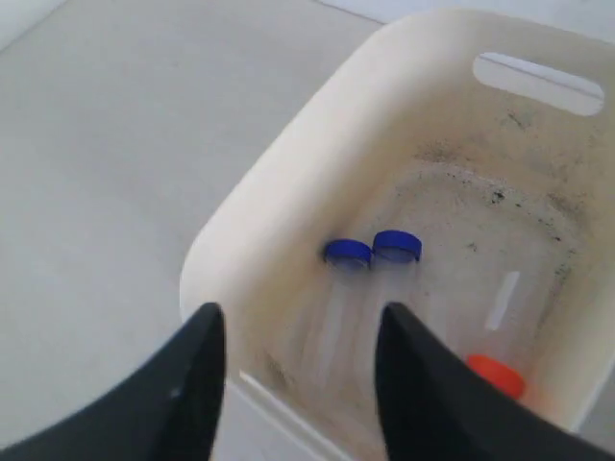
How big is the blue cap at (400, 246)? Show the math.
True span ≈ 3.6 cm
Edges: (373, 242), (421, 250)
Apparent span = √((421 - 373)² + (250 - 242)²) = 49 px
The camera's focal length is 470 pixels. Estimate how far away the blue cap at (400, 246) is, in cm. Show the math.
Distance = focal length · true span / apparent span = 470 · 3.6 / 49 = 34.5 cm
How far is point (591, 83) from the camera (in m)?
0.276
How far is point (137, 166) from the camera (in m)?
0.483
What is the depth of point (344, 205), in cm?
35.4
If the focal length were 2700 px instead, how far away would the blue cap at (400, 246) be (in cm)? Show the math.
Distance = focal length · true span / apparent span = 2700 · 3.6 / 49 = 198.4 cm
